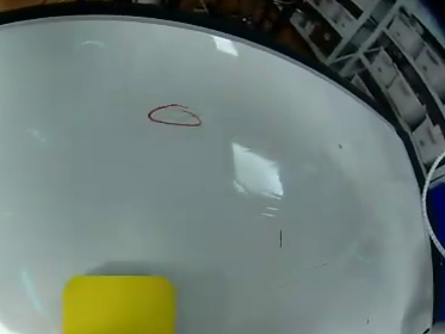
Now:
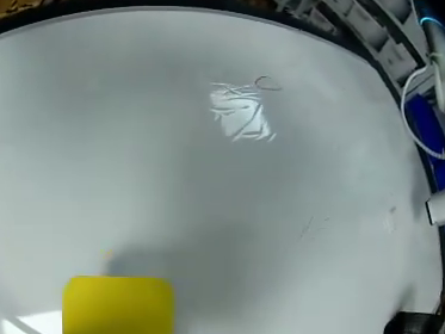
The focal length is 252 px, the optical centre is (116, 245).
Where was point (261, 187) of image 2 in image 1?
[51, 283]
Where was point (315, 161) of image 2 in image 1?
[208, 256]
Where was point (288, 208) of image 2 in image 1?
hidden
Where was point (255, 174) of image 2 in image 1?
[50, 260]
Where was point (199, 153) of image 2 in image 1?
out of view
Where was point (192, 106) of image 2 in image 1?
[12, 147]
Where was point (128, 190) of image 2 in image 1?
out of view
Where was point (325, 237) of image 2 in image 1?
out of view
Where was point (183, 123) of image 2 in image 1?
out of view
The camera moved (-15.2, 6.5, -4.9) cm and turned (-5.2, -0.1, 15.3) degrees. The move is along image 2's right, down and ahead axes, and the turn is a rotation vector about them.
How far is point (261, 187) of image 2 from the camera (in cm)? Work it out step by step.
In image 1: (51, 283)
Lens distortion: too large to triangulate
Estimated depth ~ 18.3 cm
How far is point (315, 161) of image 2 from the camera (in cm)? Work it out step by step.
In image 1: (208, 256)
Lens distortion: too large to triangulate
Estimated depth ~ 18.6 cm
